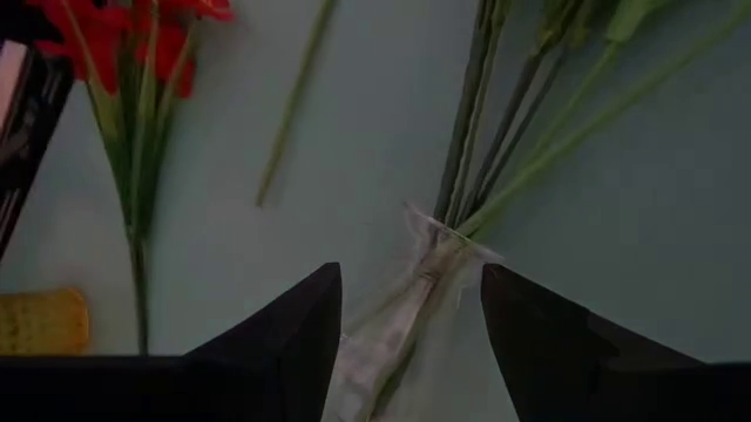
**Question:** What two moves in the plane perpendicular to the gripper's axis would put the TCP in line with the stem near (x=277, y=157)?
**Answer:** left 6.4 centimetres; up 1.3 centimetres

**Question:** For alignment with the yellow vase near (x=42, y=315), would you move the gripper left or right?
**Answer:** left

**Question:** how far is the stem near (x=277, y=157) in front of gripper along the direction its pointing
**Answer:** about 10.0 centimetres

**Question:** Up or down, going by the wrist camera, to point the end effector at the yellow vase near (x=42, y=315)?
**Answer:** down

